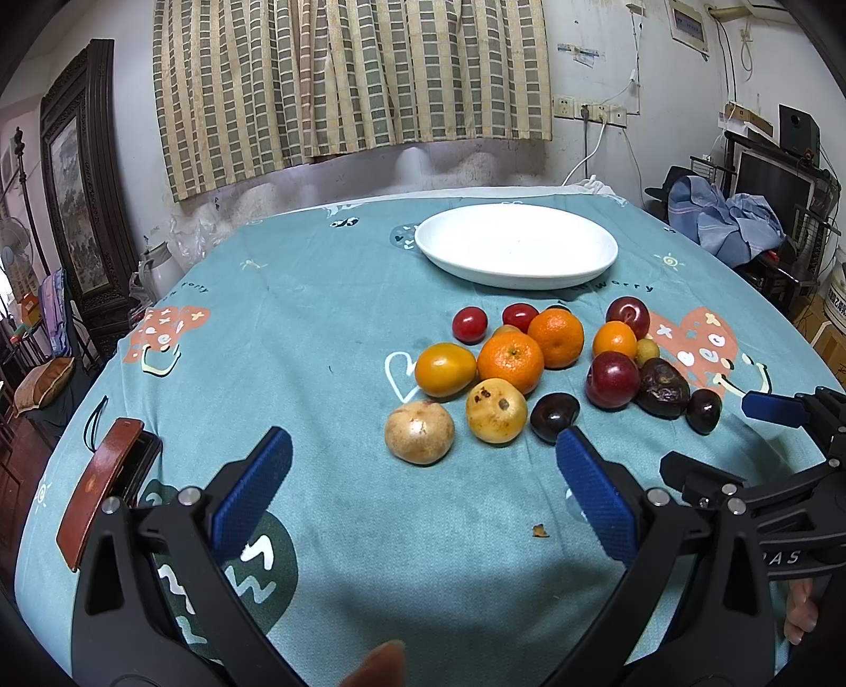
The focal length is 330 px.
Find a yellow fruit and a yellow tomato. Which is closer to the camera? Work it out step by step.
Yellow fruit: at (497, 411), depth ≈ 17.8 cm
Yellow tomato: at (444, 368), depth ≈ 21.1 cm
Depths: 17.8 < 21.1
Closer to the camera: yellow fruit
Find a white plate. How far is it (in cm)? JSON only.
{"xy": [500, 244], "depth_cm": 42.1}
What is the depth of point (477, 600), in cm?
10.9
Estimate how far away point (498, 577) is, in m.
0.118
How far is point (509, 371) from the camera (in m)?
0.202
